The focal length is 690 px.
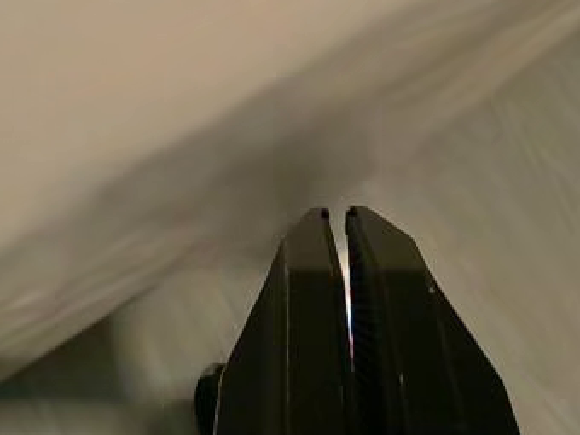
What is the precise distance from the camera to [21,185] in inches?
12.52

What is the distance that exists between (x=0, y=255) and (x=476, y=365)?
0.969 feet

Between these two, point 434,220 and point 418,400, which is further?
point 434,220

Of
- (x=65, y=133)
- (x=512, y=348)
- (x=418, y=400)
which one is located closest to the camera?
(x=418, y=400)

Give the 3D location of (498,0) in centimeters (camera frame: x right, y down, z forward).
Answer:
(11.9, -12.3, 38.4)

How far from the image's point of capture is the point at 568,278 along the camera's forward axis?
2.466 feet

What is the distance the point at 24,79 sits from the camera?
0.33m

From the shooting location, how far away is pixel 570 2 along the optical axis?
17.14 inches

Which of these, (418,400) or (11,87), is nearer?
(418,400)

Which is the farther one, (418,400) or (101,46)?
(101,46)

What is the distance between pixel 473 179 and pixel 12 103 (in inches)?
21.74

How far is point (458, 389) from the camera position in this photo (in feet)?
0.24

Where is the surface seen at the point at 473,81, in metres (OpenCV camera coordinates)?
(0.121, -0.090, 0.451)

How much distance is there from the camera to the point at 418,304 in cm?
8.0

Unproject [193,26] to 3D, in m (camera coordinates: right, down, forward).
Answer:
(-0.047, -0.093, 0.329)

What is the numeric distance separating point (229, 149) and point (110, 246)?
8.2 centimetres

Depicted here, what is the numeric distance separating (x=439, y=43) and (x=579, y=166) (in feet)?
1.46

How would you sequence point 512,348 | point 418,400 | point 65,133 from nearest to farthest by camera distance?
point 418,400 < point 65,133 < point 512,348

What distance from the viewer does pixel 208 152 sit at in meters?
0.35

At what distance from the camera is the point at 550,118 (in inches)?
30.36

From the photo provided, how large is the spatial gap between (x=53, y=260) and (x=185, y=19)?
13.7 centimetres

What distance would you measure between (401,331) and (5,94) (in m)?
0.30

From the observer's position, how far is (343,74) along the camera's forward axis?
36.2 centimetres
